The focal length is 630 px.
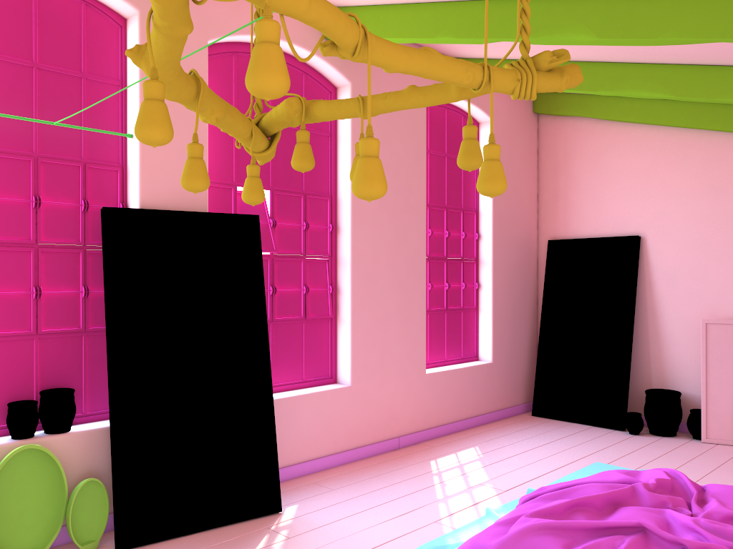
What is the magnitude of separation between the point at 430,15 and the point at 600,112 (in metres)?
3.57

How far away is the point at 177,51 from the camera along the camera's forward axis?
1847mm

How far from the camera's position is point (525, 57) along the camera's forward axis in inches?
90.1

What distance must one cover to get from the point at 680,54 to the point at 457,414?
163 inches

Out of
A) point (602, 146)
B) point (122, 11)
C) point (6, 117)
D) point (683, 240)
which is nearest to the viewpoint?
point (6, 117)

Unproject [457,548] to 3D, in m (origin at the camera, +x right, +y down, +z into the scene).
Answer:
(0.52, 1.52, 3.62)

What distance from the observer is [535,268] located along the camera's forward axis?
27.0 ft

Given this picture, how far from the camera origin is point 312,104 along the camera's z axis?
2702 millimetres

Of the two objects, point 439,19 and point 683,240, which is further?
point 683,240

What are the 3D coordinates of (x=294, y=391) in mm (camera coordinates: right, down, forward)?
(-638, 972, 5627)

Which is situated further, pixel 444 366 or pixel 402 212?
pixel 444 366

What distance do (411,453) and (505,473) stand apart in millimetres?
1001

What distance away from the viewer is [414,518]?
4.52 m

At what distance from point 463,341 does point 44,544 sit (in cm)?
489

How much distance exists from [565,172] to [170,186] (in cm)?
523

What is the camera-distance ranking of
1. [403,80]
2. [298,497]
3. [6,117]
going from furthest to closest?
[403,80] > [298,497] > [6,117]

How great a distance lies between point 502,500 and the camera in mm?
4897

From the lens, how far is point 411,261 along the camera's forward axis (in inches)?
256

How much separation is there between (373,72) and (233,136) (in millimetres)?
3748

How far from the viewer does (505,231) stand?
25.4 feet

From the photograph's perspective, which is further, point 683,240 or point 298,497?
point 683,240

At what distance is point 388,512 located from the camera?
4641 millimetres

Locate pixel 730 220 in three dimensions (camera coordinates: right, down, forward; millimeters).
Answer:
(3832, -646, 6682)
